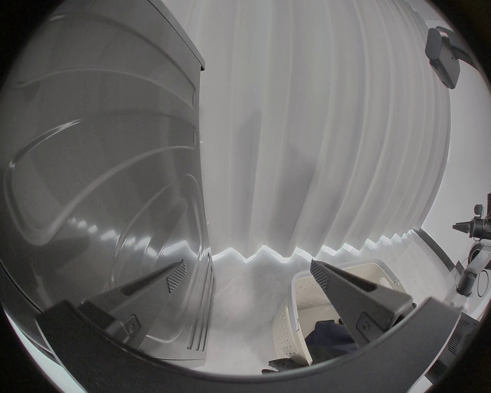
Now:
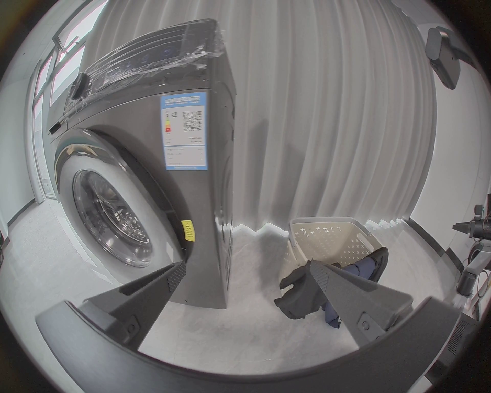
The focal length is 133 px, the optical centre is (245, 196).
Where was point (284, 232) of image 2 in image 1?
[284, 259]
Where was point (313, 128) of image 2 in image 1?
[329, 123]
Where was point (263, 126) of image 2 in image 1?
[254, 119]
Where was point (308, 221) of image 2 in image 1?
hidden
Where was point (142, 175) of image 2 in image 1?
out of view
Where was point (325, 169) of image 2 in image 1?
[342, 182]
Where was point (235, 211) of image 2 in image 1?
[216, 235]
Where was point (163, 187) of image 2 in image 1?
out of view
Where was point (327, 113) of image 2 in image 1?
[346, 103]
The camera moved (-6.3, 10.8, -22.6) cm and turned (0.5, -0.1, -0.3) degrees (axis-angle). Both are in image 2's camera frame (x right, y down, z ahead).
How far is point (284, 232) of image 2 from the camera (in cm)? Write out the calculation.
Same point in image 1: (284, 259)
Lens distortion: too large to triangulate
Depth: about 95.0 cm
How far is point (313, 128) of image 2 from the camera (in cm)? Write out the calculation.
Same point in image 1: (329, 123)
Lens distortion: too large to triangulate
Depth: about 61.9 cm
